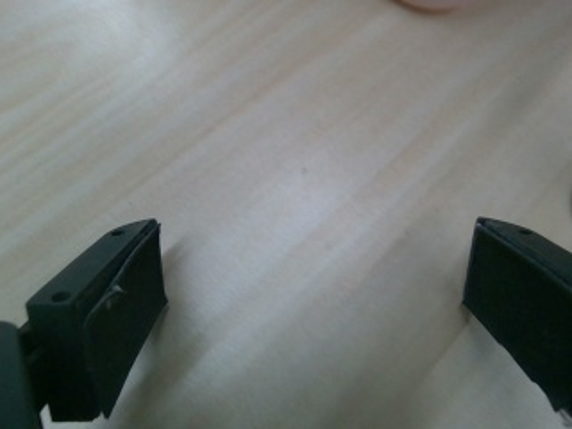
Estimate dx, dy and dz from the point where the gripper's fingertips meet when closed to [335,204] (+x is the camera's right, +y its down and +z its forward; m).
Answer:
(0.007, -0.010, 0.000)

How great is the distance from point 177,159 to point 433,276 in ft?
0.27

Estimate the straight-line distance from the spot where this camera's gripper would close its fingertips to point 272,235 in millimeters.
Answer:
12

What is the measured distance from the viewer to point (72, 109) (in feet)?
0.40

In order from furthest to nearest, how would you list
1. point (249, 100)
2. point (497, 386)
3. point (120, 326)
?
point (249, 100), point (497, 386), point (120, 326)

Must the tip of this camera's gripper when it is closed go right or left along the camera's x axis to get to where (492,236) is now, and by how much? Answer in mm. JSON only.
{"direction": "right", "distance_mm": 36}

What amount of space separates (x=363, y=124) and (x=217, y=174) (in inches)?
1.95

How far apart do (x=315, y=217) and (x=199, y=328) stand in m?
0.04

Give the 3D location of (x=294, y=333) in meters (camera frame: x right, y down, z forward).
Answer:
(0.002, 0.031, 0.100)

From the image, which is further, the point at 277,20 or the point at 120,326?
the point at 277,20

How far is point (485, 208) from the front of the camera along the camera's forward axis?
0.382 feet

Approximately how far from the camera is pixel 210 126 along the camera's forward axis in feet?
0.40

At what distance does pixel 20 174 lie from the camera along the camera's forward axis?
11.2cm

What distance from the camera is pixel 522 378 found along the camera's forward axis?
0.10 m

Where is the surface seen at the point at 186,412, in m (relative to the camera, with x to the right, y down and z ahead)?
(-0.024, 0.047, 0.092)

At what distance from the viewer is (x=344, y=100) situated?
5.04 inches

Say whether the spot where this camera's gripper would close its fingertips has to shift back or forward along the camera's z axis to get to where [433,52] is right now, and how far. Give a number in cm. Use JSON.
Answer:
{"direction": "forward", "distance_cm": 2.4}

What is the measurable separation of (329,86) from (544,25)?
8.8 cm

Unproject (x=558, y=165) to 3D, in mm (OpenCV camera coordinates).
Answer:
(86, -16, 123)

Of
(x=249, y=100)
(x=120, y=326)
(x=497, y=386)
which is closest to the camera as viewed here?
(x=120, y=326)

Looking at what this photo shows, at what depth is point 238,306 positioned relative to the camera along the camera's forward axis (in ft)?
0.33

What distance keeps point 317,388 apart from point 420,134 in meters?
0.08

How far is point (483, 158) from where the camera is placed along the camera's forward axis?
12.3 centimetres

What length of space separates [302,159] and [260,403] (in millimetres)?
68

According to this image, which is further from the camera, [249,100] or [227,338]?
[249,100]

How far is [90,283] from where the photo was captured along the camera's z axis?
0.06 metres

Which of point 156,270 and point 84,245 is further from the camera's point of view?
point 84,245
